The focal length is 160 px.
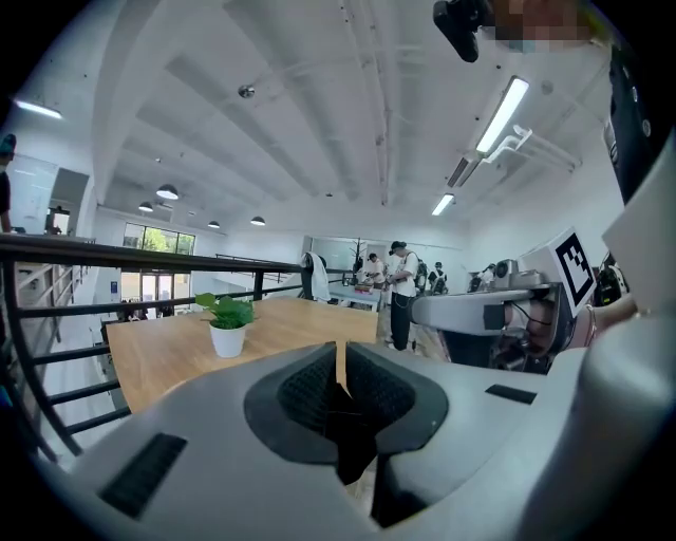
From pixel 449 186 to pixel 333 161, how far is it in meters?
2.65

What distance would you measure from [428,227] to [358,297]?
4.37 meters

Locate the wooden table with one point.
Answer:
[158, 354]

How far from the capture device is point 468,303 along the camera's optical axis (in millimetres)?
103

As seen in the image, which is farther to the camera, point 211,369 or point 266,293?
point 266,293

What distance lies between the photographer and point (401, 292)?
2.11 meters

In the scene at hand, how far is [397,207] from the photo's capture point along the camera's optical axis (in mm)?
5166

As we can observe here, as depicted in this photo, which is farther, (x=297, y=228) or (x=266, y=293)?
(x=297, y=228)

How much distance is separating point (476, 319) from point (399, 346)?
250.6 centimetres

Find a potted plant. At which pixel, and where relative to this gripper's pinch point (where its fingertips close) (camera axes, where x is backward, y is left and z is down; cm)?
(227, 327), offset (-25.9, 31.2, 11.3)

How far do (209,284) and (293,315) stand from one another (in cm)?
718.1

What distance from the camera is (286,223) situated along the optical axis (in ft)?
19.84

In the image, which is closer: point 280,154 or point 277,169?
point 280,154

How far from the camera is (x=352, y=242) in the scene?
18.860 feet

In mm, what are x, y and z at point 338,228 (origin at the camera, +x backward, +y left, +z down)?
(-5637, 13, -1348)

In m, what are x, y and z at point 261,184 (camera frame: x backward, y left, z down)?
(-4.743, 2.618, -2.771)

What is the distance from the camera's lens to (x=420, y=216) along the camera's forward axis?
195.10 inches

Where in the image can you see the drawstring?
(349,429)

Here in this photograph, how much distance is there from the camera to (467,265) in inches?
173.92

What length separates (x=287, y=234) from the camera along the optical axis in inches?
232.04
